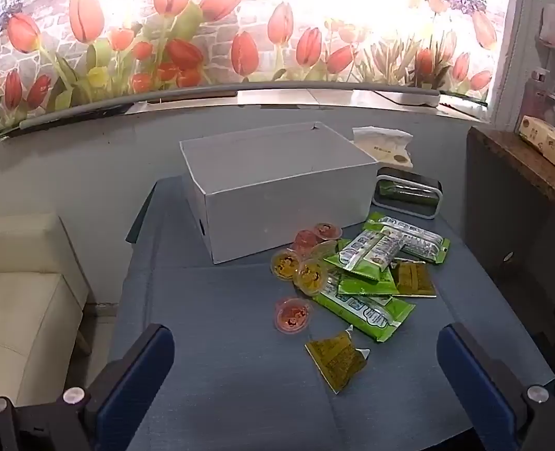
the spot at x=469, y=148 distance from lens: 84.2 cm
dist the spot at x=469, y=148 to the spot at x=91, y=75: 105.2 cm
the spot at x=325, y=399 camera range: 30.8 cm
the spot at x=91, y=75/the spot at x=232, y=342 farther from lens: The spot at x=91, y=75
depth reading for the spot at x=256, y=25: 59.2 cm
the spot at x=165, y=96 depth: 64.4 cm
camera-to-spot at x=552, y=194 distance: 51.3 cm
